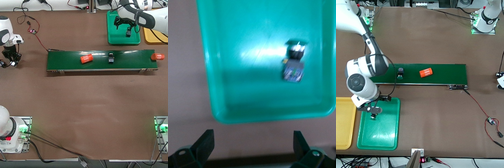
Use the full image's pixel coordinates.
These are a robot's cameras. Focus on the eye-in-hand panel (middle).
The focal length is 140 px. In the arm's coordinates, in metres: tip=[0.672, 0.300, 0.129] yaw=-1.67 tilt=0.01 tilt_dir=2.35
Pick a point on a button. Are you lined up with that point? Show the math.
Button: pixel (294, 64)
Where the gripper would land: (258, 104)
Gap right in the picture: about 0.069 m
Gap up in the picture: about 0.083 m
Picture right, in the arm's axes = (cos(yaw), sin(yaw)) = (cos(-1.67), sin(-1.67)) = (-0.099, -0.995)
Picture up, in the arm's axes = (-sin(yaw), cos(yaw)) = (0.995, -0.099)
Move = gap right * picture right + gap up * picture up = 0.069 * (-0.099, -0.995) + 0.083 * (0.995, -0.099) = (0.076, -0.077) m
Goal = tip + move = (0.672, 0.300) + (0.076, -0.077) = (0.748, 0.223) m
Length of the move = sqrt(0.076^2 + (-0.077)^2) = 0.108 m
Lined up (within 0.02 m)? 0.108 >= 0.02, so no
